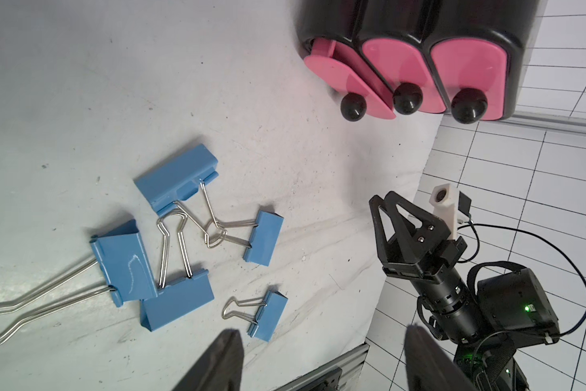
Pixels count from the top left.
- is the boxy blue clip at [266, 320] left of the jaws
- Yes
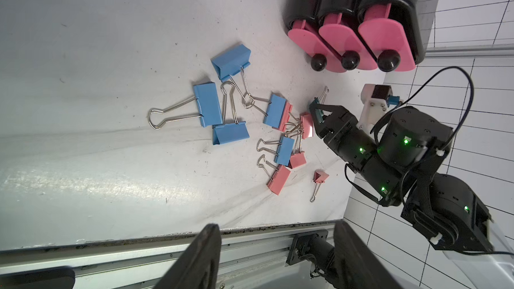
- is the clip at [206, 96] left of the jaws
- Yes
